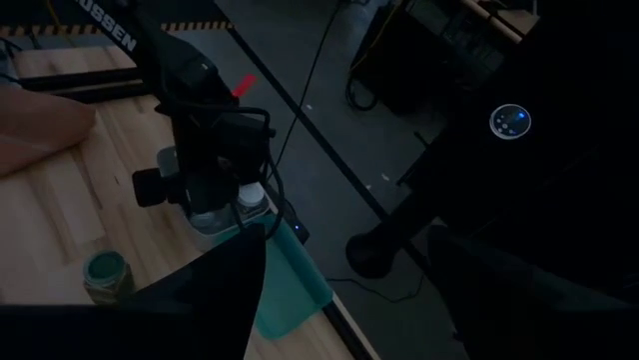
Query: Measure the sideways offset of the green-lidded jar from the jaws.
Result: 28.0 centimeters to the left, roughly.
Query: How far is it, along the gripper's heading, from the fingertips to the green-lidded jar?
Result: About 23.9 centimeters.
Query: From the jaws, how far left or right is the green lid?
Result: Roughly 28.9 centimeters to the left for the green lid.
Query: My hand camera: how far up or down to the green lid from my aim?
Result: Roughly 19.0 centimeters down.
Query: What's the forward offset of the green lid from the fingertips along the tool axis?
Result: The green lid is 25.2 centimeters ahead.
